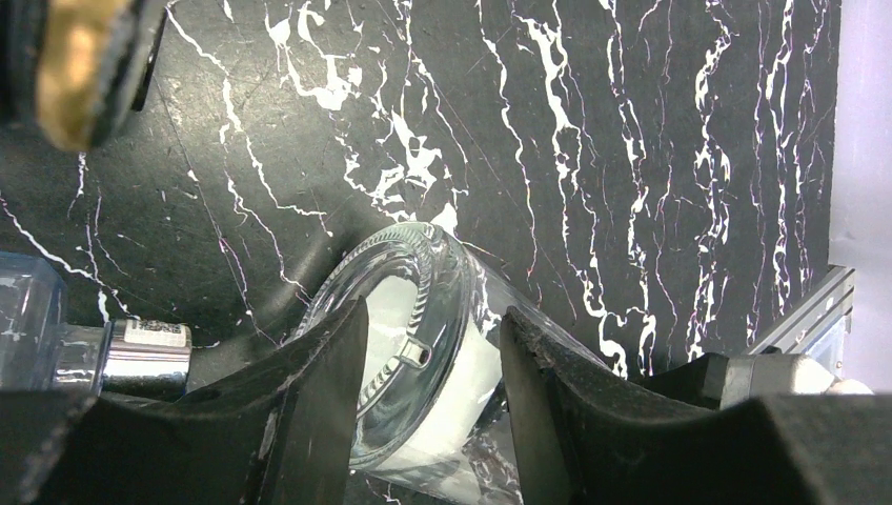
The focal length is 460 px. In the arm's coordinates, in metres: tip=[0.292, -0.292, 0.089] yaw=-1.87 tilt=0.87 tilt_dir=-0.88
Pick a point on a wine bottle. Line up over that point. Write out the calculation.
Wine bottle: pixel (421, 347)
Where the gripper would land: (361, 279)
Gap right in the image ≈ 0.000 m
Gap up in the image ≈ -0.015 m
Image right, in the arm's axes = (cos(yaw), sin(yaw)) = (cos(-1.87), sin(-1.87)) = (-0.295, -0.956)
Image up, in the arm's axes = (-sin(yaw), cos(yaw)) = (0.956, -0.295)
Move = gap right × image right + gap up × image up = 0.000 × (-0.295, -0.956) + (-0.015) × (0.956, -0.295) = (-0.014, 0.004) m
Goal = tip + move = (0.292, -0.292) + (-0.014, 0.004) = (0.278, -0.288) m
Length of the move = √((-0.014)² + 0.004²) = 0.015 m
Already lined up (within 0.02 m)? 0.015 < 0.02, so yes
